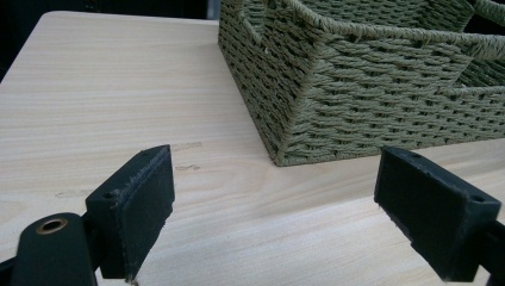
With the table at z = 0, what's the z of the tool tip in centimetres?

The drop is 9.2 cm.

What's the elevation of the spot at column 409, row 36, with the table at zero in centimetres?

Its height is 11.7 cm.

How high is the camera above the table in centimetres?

The camera is at 17.5 cm.

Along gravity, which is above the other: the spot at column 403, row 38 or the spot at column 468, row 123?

The spot at column 403, row 38 is higher.

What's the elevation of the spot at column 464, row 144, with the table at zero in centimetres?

Its height is 0.0 cm.

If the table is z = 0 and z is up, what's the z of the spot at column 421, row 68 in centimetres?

It's 9.4 cm up.

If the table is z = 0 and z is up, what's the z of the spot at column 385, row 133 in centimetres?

It's 2.9 cm up.

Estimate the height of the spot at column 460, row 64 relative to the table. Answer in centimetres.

It's 9.8 cm up.

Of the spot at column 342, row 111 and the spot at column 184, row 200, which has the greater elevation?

The spot at column 342, row 111 is higher.

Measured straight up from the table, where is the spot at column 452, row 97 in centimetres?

Its height is 6.5 cm.

